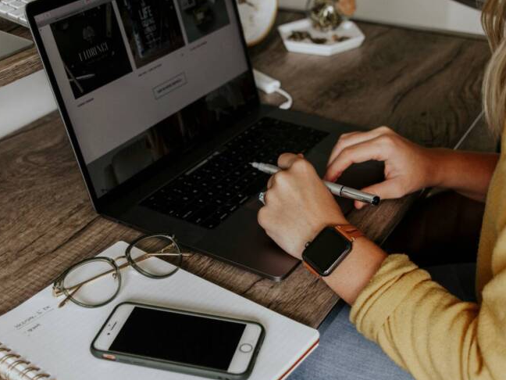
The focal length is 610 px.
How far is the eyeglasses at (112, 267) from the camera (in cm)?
77.4
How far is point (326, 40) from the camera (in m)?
1.435
